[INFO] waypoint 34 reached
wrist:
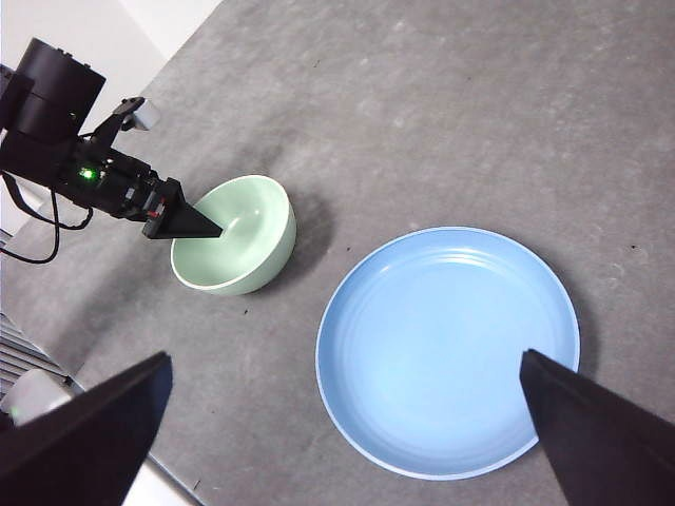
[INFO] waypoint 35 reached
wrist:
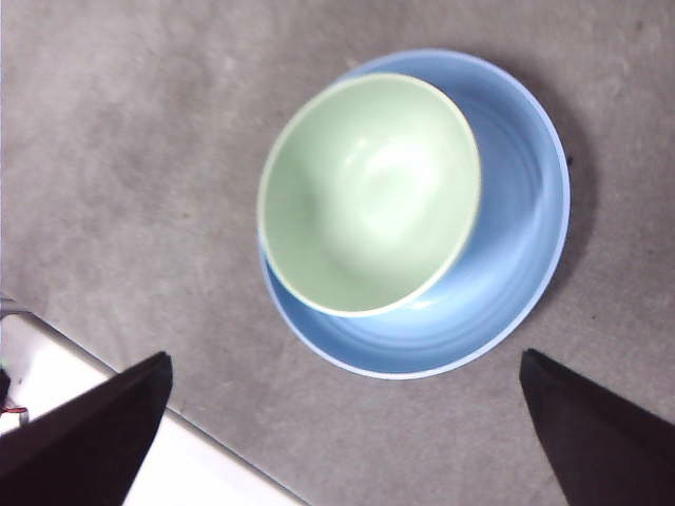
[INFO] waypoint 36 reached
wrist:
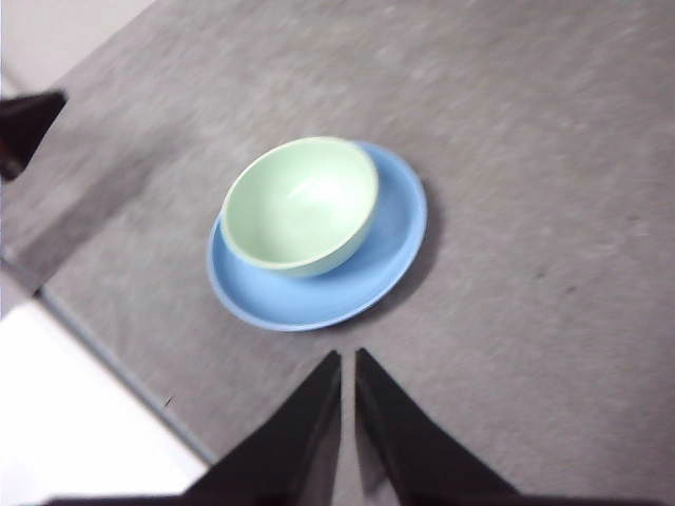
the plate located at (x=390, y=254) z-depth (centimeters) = 40.5
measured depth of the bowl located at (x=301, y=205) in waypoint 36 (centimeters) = 45.3
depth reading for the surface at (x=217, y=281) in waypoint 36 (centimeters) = 41.0
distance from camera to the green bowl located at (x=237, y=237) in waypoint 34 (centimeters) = 53.0
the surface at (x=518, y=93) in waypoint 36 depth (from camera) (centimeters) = 47.9
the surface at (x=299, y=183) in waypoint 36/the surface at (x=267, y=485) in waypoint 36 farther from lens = surface at (x=299, y=183) in waypoint 36
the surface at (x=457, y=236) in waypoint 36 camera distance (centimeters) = 40.6
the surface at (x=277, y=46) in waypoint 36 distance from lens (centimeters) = 62.6
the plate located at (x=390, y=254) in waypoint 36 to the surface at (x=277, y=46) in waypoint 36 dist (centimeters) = 37.3
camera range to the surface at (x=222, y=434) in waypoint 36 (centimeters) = 36.4
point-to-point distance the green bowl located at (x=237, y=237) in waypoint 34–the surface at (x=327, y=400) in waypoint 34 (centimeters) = 23.5
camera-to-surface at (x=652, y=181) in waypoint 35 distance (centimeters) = 24.6
